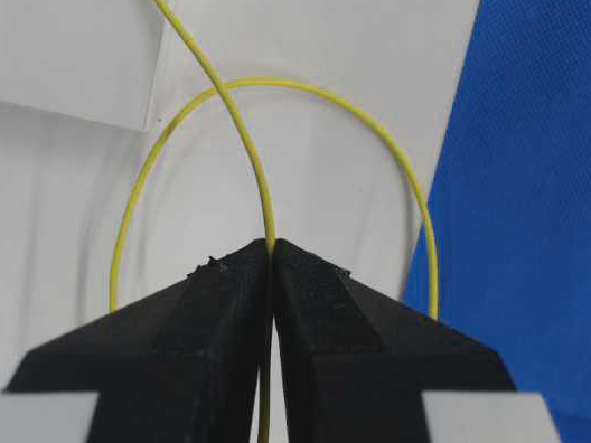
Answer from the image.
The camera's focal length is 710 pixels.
**Ranking the spot at (403, 389) and the spot at (526, 374) by distance from the camera, which comes out farther?
(A) the spot at (526, 374)
(B) the spot at (403, 389)**
A

**Compute the depth of the spot at (235, 7) in camera coordinates.
(A) 99 mm
(B) 205 mm**
B

**Find which of the spot at (347, 432) and the spot at (116, 275) lies farther from the camera.
(A) the spot at (116, 275)
(B) the spot at (347, 432)**
A

**Camera distance of the spot at (432, 139)?
(A) 357 mm
(B) 583 mm
(C) 218 mm**
C

**Where along the depth axis is the spot at (569, 185), counting from the camera?
(A) 120 mm
(B) 233 mm
(C) 451 mm**
B

**How far apart, point to point, are the spot at (403, 389) and the spot at (526, 374)?
(A) 100 mm
(B) 189 mm
(C) 53 mm**
B

